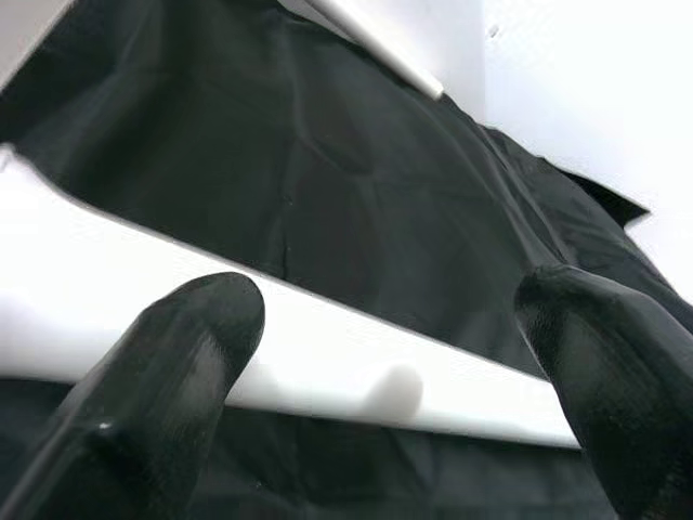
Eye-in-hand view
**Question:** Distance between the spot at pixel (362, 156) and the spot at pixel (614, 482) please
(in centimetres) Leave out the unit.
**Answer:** 27.0

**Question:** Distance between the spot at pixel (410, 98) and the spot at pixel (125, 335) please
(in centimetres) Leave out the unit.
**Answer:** 48.3

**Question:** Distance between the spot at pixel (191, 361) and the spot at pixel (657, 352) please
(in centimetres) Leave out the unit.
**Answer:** 6.8

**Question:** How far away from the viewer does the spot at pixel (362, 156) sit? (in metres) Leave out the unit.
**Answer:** 0.313

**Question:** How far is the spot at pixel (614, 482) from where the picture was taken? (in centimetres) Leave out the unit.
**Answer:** 6.8

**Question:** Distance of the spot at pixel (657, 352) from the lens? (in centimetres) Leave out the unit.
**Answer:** 6.3

